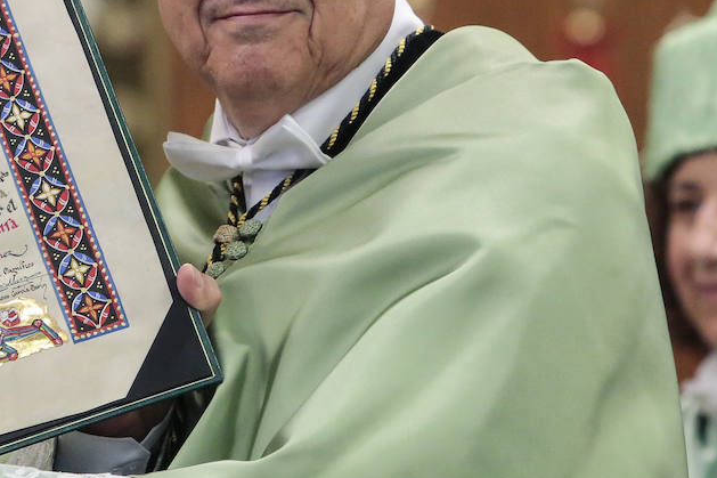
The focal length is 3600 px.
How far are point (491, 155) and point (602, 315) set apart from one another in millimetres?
229

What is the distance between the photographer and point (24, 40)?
344 centimetres

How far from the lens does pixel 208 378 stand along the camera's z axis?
11.1ft

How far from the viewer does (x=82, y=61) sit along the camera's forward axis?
11.3ft

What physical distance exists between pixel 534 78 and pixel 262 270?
35 centimetres

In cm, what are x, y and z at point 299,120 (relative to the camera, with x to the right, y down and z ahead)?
(-6, -13, 383)

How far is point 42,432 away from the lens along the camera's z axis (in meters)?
3.32

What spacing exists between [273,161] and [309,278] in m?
0.41

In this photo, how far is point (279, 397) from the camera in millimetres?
3352

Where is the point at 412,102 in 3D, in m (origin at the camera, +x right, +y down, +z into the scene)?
(0.06, -0.14, 3.76)

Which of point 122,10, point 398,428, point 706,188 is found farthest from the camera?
point 122,10

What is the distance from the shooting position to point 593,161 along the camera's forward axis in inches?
137

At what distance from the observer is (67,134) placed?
342 centimetres

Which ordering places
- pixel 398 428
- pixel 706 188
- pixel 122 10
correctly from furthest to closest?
pixel 122 10
pixel 706 188
pixel 398 428

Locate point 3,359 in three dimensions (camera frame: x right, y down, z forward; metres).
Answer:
(-0.33, 0.11, 3.34)

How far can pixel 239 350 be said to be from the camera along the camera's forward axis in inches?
137

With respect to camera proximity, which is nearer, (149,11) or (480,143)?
(480,143)

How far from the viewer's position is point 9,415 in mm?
3327

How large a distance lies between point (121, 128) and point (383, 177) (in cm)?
31

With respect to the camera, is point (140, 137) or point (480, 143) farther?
point (140, 137)

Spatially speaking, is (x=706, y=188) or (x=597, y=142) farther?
(x=706, y=188)

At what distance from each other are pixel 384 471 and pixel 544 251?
0.36 m

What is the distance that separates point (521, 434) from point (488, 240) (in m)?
0.22
